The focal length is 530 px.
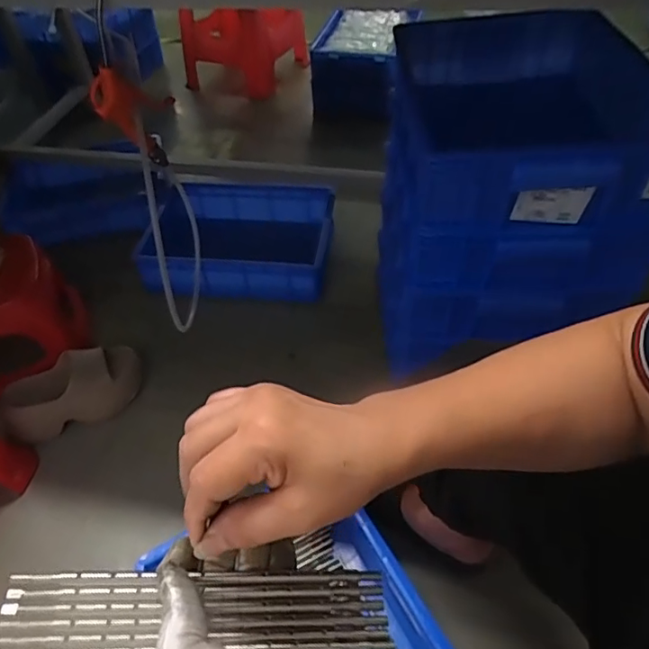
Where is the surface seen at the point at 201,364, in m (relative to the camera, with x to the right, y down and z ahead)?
(-0.237, 0.075, 1.008)

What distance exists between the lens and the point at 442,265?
659mm

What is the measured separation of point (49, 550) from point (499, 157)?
84.3 cm

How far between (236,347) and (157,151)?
1.396ft

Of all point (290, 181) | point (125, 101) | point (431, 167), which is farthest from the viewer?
point (290, 181)

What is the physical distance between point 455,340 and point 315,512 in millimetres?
566

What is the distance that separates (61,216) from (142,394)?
663mm

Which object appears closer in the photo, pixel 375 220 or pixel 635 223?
pixel 635 223

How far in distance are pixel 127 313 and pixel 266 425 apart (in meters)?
0.84

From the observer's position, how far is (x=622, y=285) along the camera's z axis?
0.79 metres

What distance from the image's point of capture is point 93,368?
2.974 ft

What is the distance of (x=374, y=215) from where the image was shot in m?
1.39

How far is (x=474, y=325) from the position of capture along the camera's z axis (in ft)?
2.54

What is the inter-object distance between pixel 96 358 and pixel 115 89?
0.49m

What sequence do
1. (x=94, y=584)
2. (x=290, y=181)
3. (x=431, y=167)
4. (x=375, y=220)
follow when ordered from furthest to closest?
(x=375, y=220)
(x=290, y=181)
(x=431, y=167)
(x=94, y=584)

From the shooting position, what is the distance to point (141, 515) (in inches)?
34.03

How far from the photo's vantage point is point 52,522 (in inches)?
32.31

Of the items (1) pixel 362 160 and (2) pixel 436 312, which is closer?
(2) pixel 436 312

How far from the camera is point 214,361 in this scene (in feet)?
3.39

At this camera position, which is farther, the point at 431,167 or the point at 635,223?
the point at 635,223

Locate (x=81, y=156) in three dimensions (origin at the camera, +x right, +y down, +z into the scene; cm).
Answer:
(-65.2, -45.2, 136.1)

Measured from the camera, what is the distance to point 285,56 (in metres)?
2.08

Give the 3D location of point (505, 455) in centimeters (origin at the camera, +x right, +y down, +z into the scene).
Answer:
(11.4, 8.2, 35.0)
